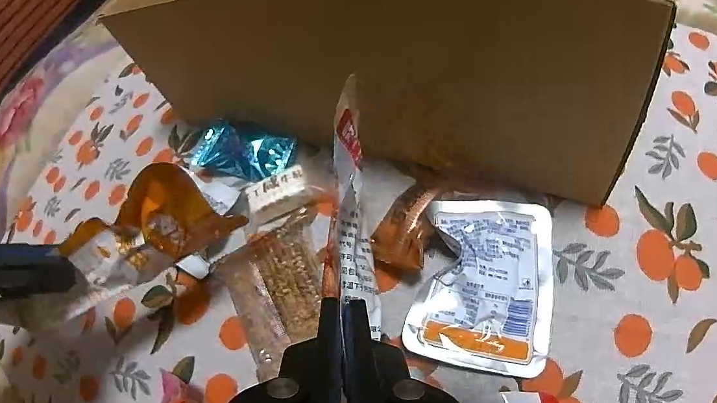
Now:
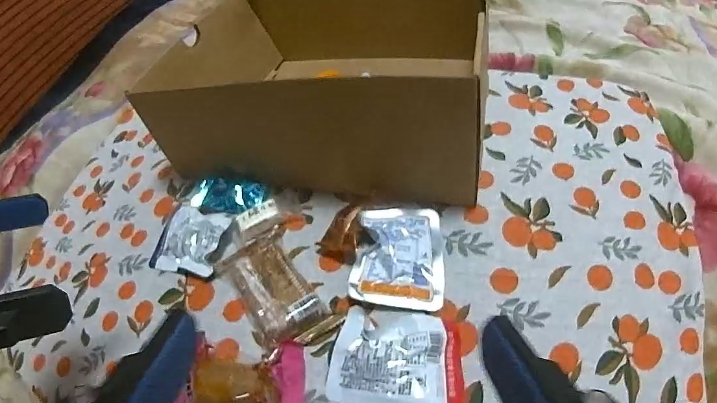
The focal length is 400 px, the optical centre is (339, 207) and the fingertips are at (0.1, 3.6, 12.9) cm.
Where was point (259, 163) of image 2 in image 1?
[286, 110]
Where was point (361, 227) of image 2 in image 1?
[432, 228]
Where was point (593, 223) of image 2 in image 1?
out of view
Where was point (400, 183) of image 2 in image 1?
[501, 154]
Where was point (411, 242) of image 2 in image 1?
[509, 262]
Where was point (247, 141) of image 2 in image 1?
[269, 75]
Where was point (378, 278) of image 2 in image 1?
[453, 320]
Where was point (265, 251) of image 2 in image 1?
[280, 256]
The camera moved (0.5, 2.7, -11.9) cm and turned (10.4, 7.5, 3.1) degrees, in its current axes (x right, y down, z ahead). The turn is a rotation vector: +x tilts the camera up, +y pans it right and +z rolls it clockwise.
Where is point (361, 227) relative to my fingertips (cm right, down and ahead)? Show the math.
Match in image 1: (432, 228)
Lens distortion: small
Corrected for the turn = (432, 228) rotated by (-10.4, -7.5, -3.1) degrees = (383, 297)
Parallax in y = 297 − 227 = 70 px
Pixels from centre = 297 − 207 = 90 px
Depth = (focal length × move down − pixels from centre × move ahead) / parallax = (400 × 2.7 − 90 × (-11.9)) / 70 = (1080 − (-1071)) / 70 = 2151 / 70 = 30.7 cm
Right of the camera = (x − centre x) × depth / focal length = (361 − 339) × 30.7 / 400 = 1.7 cm
Down from the camera = (y − centre y) × depth / focal length = (227 − 207) × 30.7 / 400 = 1.5 cm
Offset = (right, down, depth) − fingertips = (1.7, 1.5, 30.7) − (0.1, 3.6, 12.9) = (1.6, -2.1, 17.8) cm
Between the fingers? no
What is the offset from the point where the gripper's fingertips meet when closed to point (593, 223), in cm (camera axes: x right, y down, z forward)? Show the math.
Match in image 1: out of view, so can't triangulate
Depth ≈ 27.2 cm
Right of the camera ≈ 20.3 cm
Down from the camera ≈ 1.3 cm
Offset = (right, down, depth) − fingertips = (20.3, 1.3, 27.2) − (0.1, 3.6, 12.9) = (20.2, -2.3, 14.3) cm
Between the fingers? no
